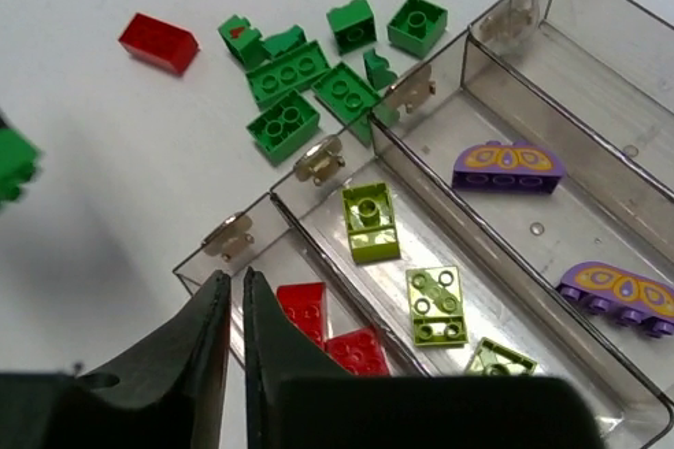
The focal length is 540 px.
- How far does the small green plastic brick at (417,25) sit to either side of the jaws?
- 0.123 m to the right
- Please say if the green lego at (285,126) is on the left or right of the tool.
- right
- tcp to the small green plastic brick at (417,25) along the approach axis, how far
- 0.292 m
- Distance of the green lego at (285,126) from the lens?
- 0.405 m
